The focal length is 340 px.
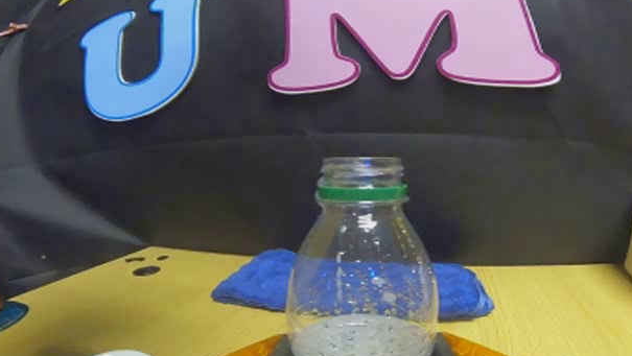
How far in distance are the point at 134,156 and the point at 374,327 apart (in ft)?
2.16

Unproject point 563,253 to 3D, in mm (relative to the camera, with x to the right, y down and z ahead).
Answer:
(395, 117, 435)

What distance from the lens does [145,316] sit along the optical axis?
1.314 ft

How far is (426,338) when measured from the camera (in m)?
0.11

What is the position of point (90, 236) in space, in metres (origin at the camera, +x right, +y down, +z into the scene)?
(-0.536, 0.121, 0.672)

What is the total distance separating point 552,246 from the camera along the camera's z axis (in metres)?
0.44

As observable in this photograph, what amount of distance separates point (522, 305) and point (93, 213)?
2.769 feet

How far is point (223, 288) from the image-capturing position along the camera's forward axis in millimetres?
440

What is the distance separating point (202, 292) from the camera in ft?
1.53

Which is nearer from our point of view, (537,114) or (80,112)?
(537,114)

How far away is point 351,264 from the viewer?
11.3 cm

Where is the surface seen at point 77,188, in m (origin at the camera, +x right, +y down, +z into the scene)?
(-0.546, -0.007, 0.650)

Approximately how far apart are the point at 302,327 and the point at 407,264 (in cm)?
4.7

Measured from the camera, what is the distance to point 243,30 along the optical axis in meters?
0.50

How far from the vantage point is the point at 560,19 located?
361 mm

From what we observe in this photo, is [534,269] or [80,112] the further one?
[80,112]

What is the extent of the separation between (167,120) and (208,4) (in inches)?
9.65

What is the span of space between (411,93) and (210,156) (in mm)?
341

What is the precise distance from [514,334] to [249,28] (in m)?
0.59

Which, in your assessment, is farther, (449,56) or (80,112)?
(80,112)

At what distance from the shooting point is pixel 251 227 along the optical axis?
59.3 centimetres
